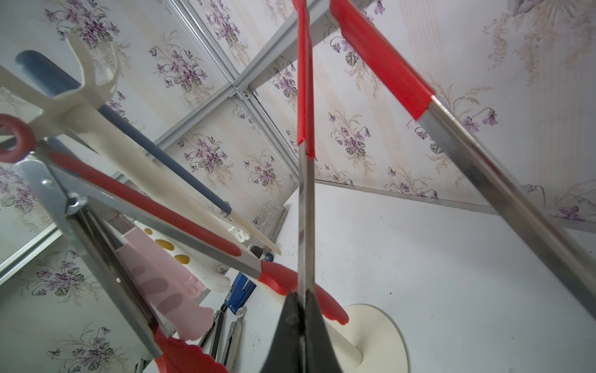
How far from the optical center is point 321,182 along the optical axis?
2.402ft

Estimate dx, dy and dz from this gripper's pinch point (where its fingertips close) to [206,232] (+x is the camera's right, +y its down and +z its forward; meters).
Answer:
(-0.067, -0.019, 0.052)

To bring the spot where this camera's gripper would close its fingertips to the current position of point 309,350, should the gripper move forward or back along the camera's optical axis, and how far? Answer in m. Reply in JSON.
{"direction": "back", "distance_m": 0.032}

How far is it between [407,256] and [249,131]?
0.584 meters

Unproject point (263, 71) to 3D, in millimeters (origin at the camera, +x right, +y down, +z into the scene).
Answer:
(-101, -288, 571)

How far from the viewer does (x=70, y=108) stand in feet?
0.427

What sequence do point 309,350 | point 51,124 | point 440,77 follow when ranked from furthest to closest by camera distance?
point 440,77, point 51,124, point 309,350

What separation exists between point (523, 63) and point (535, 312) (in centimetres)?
26.8

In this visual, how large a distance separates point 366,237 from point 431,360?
21.3cm

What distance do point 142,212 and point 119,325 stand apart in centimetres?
70.6

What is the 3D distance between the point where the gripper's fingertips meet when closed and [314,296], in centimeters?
1.3

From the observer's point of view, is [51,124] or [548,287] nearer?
[51,124]

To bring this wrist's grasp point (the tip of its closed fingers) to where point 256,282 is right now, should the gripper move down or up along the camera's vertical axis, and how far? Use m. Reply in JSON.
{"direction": "down", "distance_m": 0.020}

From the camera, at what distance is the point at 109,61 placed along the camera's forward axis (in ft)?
1.709

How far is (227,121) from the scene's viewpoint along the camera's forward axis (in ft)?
2.233

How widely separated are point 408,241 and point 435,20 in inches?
12.56

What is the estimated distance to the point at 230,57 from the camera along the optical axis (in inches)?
24.40

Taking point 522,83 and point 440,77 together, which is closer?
point 522,83

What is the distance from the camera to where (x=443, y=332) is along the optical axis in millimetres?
270

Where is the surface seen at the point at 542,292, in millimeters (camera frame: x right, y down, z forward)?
(285, 117, 245)

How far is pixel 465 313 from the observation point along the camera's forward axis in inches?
10.66

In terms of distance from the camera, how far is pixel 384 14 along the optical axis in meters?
0.305

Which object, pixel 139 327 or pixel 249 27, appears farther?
pixel 249 27

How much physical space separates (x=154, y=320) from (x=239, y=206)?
1.905 ft

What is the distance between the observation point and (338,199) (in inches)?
23.26

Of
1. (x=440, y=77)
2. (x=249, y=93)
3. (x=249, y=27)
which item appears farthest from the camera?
(x=249, y=93)

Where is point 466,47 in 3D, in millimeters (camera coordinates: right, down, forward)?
(215, -166, 270)
